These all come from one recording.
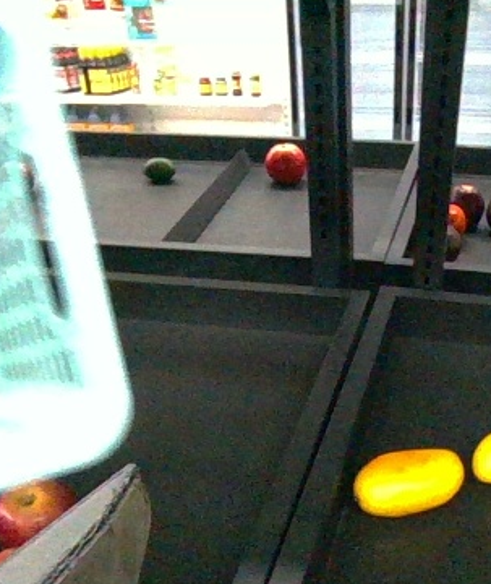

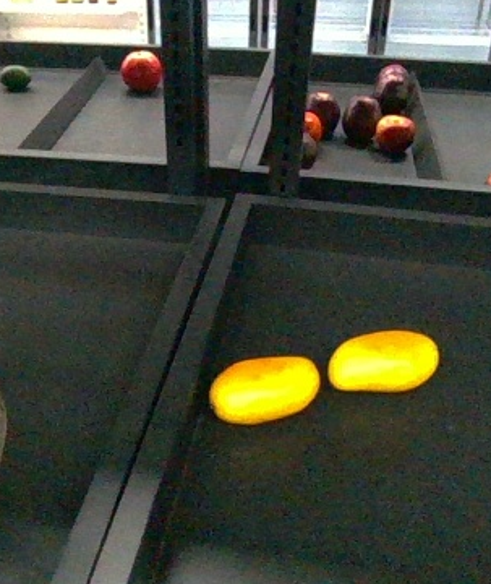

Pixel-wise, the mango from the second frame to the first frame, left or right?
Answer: right
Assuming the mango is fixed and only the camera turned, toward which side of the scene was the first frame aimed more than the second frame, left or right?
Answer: left
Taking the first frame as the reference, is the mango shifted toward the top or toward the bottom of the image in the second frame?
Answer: toward the top
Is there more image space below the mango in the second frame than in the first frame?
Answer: yes
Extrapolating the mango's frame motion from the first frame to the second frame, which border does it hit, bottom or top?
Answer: top
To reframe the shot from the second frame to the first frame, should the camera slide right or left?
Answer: left
